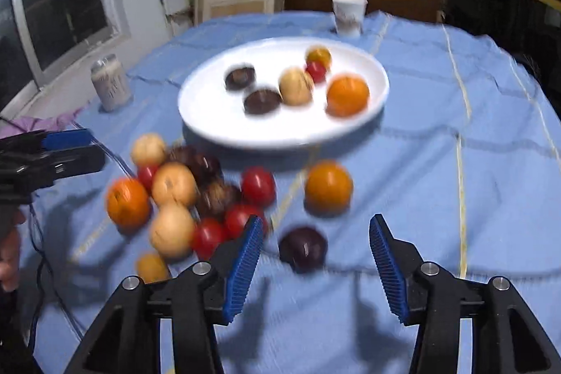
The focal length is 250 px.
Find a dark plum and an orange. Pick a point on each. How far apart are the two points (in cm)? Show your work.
Dark plum: pixel (302, 246), depth ≈ 15.4 cm
Orange: pixel (328, 187), depth ≈ 18.2 cm
Difference across the image ≈ 3.9 cm
Depth difference = 18.2 − 15.4 = 2.8 cm
Distance = √(difference across the image² + depth difference²) = √(3.9² + 2.8²) = 4.8 cm
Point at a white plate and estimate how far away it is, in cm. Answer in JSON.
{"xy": [217, 118], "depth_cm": 27.9}
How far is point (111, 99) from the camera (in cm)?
31.5
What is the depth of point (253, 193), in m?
0.19
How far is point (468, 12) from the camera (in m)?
0.91
